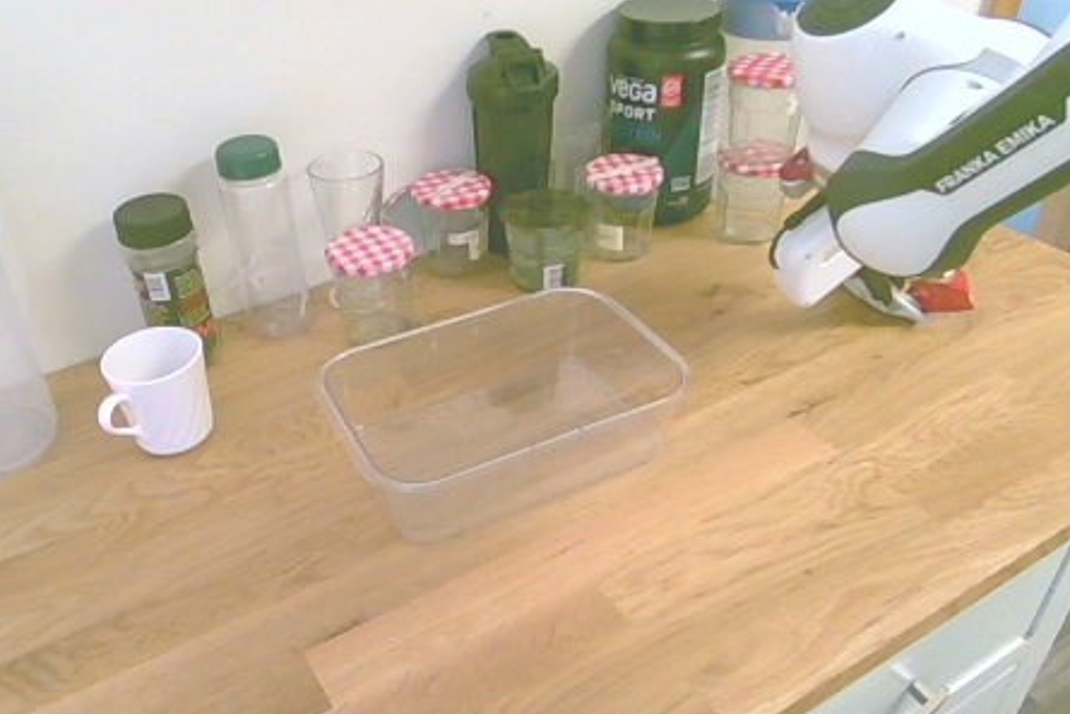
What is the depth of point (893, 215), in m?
0.574
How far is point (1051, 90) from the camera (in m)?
0.457
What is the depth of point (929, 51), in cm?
59.9
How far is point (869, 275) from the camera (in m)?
0.820
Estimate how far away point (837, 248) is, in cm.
76.8
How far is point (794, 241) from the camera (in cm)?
75.5
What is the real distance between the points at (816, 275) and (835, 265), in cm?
1.9
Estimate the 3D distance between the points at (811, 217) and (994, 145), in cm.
24.6
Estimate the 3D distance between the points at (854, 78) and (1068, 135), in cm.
18.2
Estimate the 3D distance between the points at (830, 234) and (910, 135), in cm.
17.4
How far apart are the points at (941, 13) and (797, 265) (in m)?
0.213
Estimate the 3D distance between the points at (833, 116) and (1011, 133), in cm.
18.5
